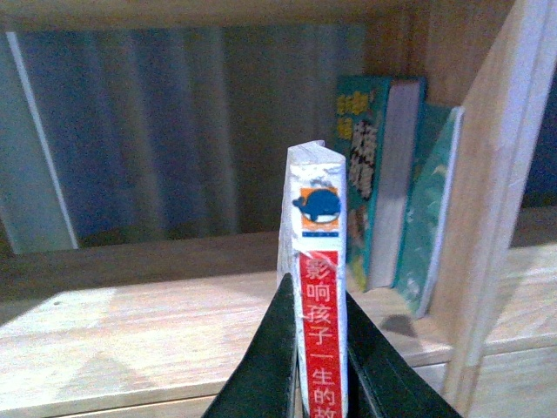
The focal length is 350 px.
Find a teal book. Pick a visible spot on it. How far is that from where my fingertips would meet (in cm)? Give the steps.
Where the fingertips would meet: pixel (308, 286), depth ~ 10.2 cm
Teal book: pixel (439, 130), depth ~ 32.2 cm
Ahead = object depth - fingertip depth = 32.2 - 10.2 = 22.0 cm
Right of the fingertips ~ 14.2 cm
Down from the fingertips ~ -9.9 cm
Distance = sqrt(ahead**2 + right**2 + down**2) = sqrt(22.0**2 + 14.2**2 + (-9.9)**2) = 28.0 cm
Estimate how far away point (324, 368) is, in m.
0.066
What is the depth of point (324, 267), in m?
0.064
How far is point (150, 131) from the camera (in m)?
0.602
